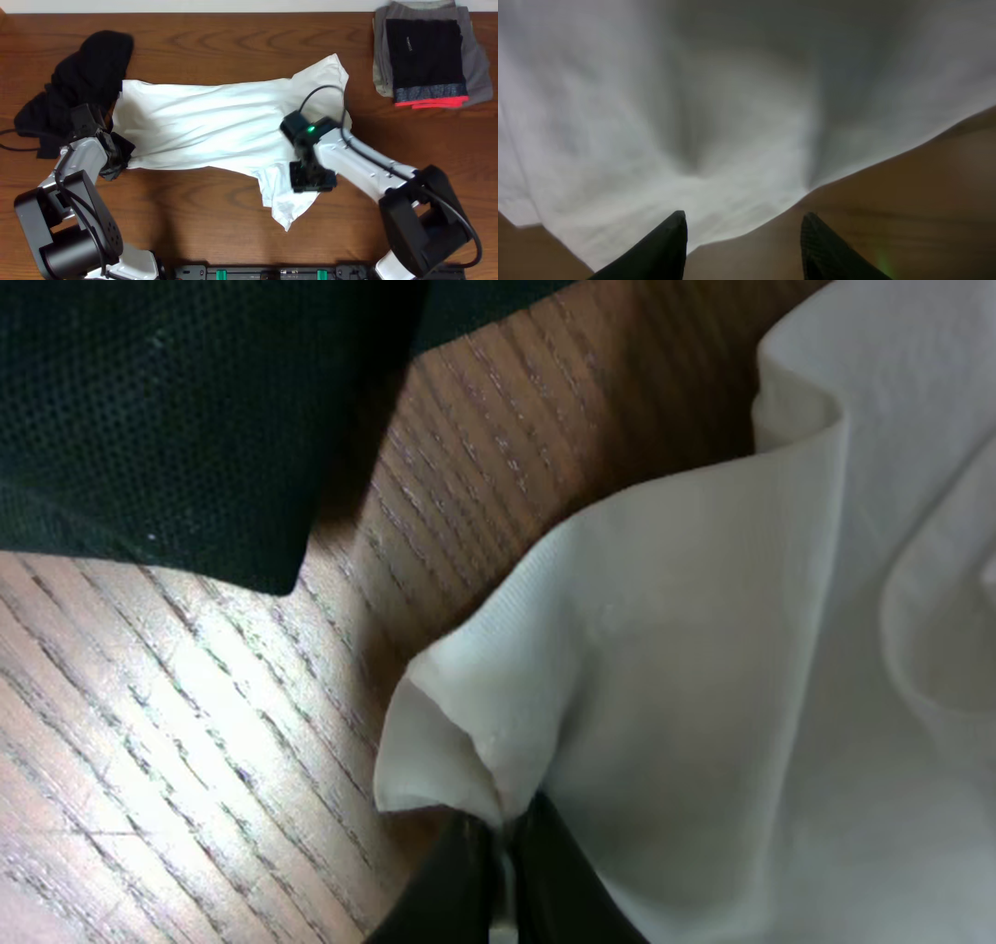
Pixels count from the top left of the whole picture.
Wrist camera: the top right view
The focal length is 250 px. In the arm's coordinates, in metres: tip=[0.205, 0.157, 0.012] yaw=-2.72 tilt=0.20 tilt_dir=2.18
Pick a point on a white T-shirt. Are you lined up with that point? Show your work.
White T-shirt: pixel (731, 116)
Going straight down, the gripper lands at: (742, 185)
Error right in the image ≈ -0.004 m
Error up in the image ≈ 0.037 m
Image right, in the arm's axes = (cos(yaw), sin(yaw)) = (cos(-2.72), sin(-2.72)) = (-0.912, -0.409)
Image up, in the arm's axes = (-sin(yaw), cos(yaw)) = (0.409, -0.912)
Move = error right · image right + error up · image up = -0.004 · (-0.912, -0.409) + 0.037 · (0.409, -0.912) = (0.019, -0.032) m
Goal = tip + move = (0.205, 0.157) + (0.019, -0.032) = (0.224, 0.125) m
Length of the move = √(0.019² + (-0.032)²) = 0.037 m
Lined up (within 0.02 m)? 0.037 ≥ 0.02, so no
